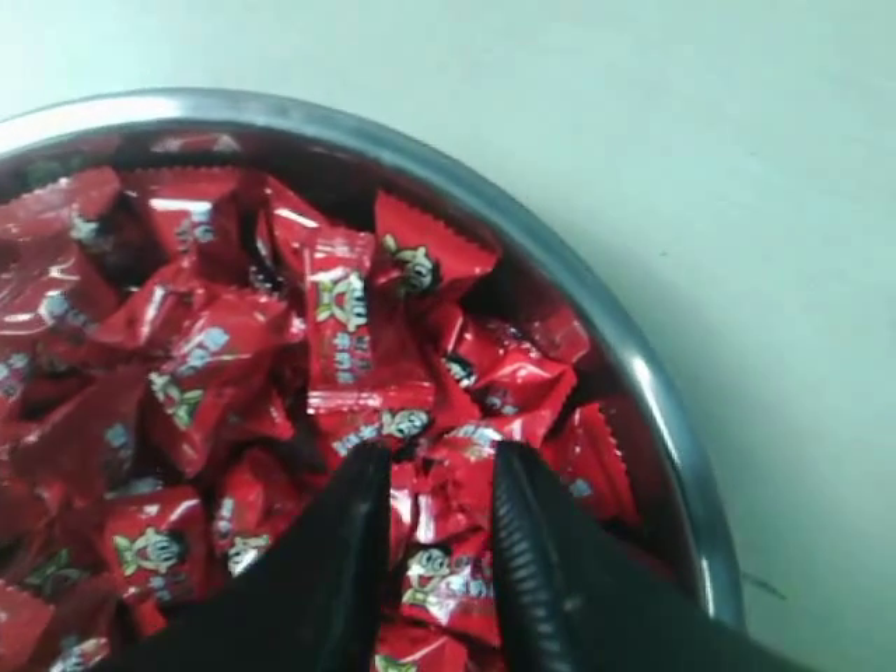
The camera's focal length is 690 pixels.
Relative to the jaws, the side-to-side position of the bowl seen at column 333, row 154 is 2 centimeters left.
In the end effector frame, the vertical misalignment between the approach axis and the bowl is 5 centimeters up.
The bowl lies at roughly 15 centimeters from the camera.
